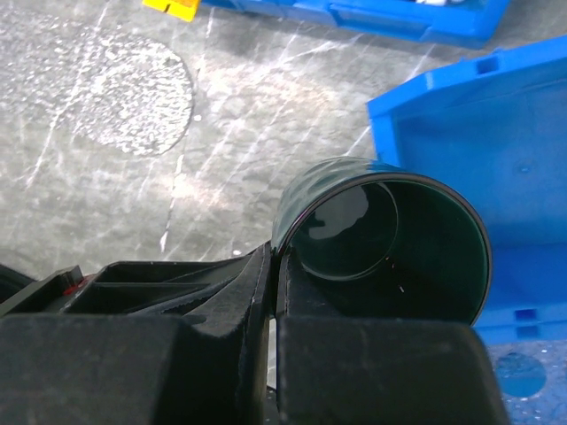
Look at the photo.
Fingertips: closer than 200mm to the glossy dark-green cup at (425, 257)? yep
